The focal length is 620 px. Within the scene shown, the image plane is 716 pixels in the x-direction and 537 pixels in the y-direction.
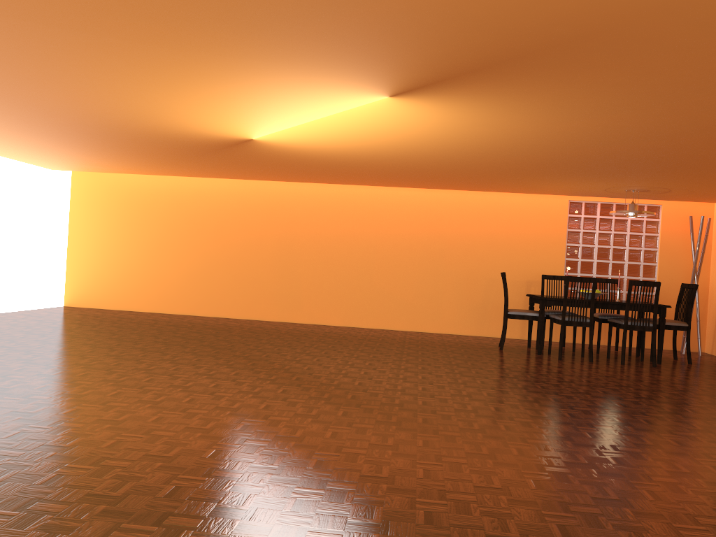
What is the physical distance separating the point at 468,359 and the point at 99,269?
16.6 ft

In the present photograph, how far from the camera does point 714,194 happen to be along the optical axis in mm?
6230

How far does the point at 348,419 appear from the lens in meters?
3.14

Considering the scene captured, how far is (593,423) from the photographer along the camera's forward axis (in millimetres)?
3393

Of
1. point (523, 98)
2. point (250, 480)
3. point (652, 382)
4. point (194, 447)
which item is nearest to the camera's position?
point (250, 480)

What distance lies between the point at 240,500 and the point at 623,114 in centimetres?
285

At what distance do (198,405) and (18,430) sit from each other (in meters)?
0.87

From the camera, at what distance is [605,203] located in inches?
293

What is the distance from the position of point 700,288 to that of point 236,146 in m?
5.63

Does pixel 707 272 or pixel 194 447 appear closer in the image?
pixel 194 447

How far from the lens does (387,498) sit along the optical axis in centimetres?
211

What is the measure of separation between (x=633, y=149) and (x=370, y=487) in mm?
3281

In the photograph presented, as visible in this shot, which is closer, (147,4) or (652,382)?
(147,4)

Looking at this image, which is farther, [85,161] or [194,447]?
[85,161]

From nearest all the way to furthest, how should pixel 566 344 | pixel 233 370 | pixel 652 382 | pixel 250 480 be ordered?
pixel 250 480 → pixel 233 370 → pixel 652 382 → pixel 566 344

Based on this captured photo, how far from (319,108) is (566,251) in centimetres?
471

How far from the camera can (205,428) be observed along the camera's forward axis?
2.83 metres

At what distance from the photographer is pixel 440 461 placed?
2549mm

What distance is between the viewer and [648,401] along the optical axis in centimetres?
410

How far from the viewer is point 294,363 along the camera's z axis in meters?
4.76

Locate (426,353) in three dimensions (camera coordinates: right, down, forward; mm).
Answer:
(640, 790, 5763)

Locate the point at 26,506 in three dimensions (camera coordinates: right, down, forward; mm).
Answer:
(-998, 716, 1866)

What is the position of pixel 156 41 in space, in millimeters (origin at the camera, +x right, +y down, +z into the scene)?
(-886, -1000, 2732)
